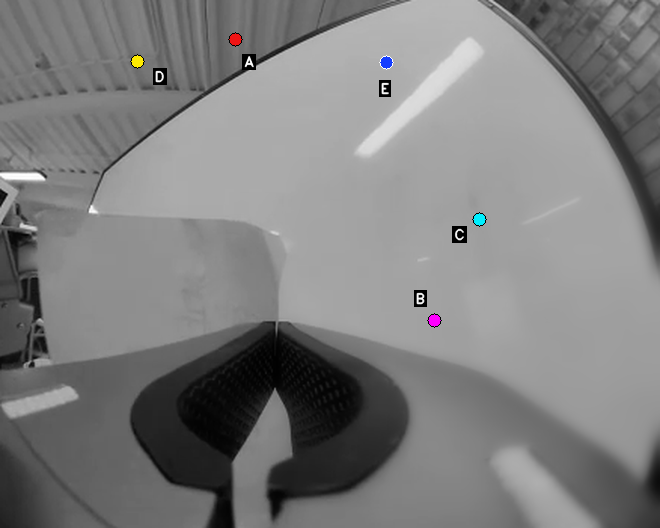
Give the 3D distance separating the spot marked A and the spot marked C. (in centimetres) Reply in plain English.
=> The distance is about 179.7 centimeters.
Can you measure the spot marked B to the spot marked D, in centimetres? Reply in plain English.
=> Best guess: 220.0 centimeters.
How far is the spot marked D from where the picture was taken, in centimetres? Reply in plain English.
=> That's 85.3 centimeters.
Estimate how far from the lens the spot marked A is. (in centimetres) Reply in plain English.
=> 96.7 centimeters from the camera.
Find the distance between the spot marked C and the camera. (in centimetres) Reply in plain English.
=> The depth is 16.3 centimeters.
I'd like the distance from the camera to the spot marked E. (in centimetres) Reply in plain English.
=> Looks like 21.8 centimeters.
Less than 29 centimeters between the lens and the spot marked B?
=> Yes
